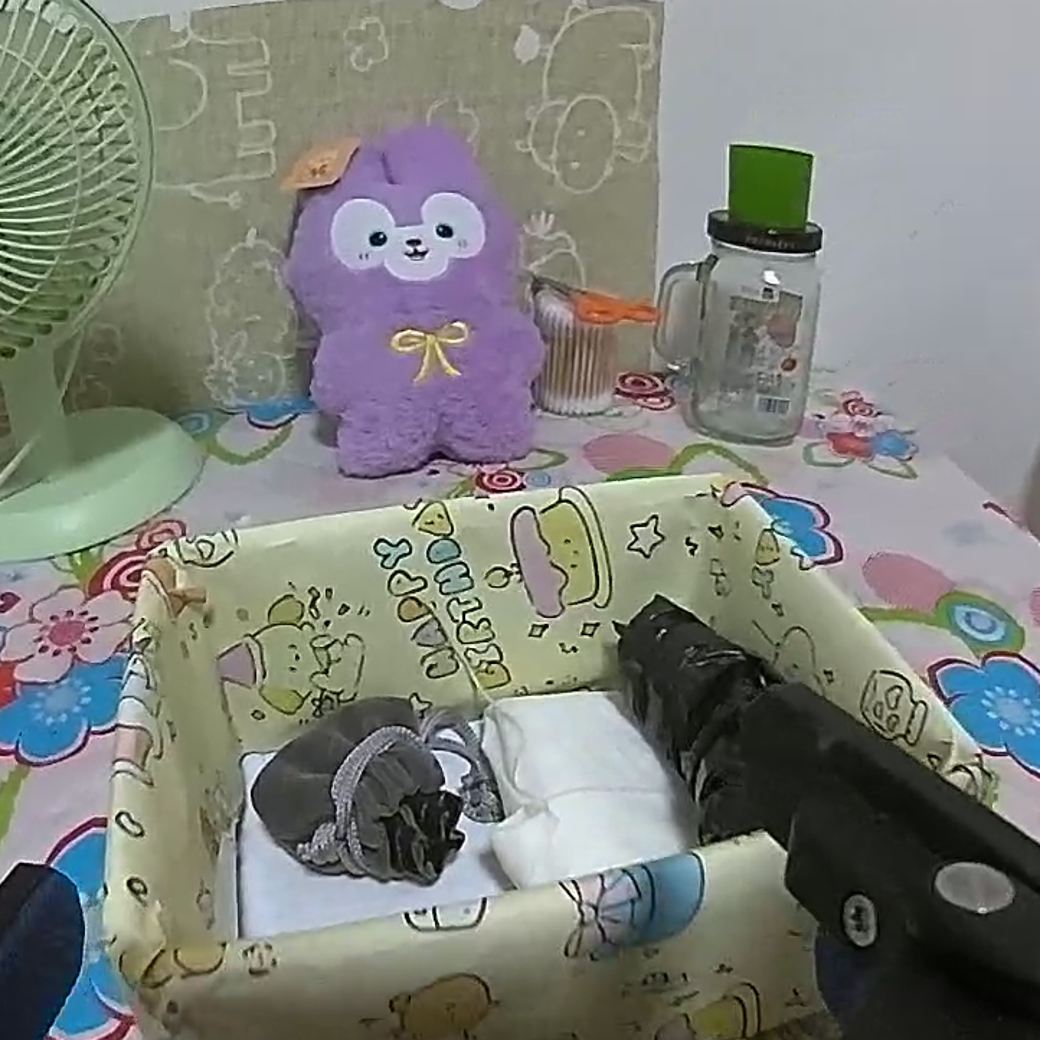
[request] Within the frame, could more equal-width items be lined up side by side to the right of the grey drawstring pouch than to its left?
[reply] yes
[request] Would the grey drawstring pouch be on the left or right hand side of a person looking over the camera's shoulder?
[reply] left
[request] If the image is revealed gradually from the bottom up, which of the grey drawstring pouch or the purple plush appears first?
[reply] the grey drawstring pouch
